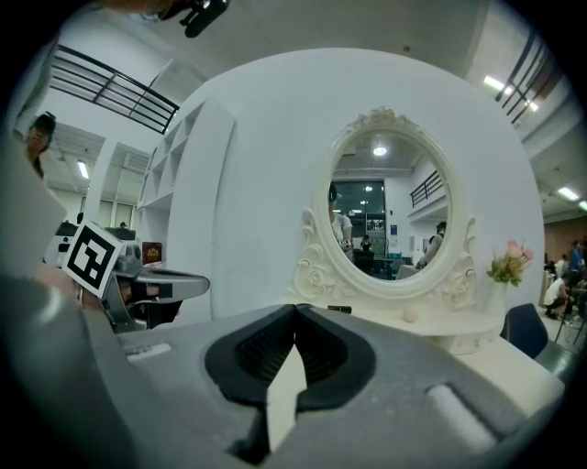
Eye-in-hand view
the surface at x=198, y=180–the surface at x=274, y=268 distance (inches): 23.7
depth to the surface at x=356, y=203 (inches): 19.6
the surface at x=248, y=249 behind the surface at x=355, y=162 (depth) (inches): 5.3
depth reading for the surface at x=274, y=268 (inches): 22.1
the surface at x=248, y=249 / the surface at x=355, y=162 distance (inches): 23.3
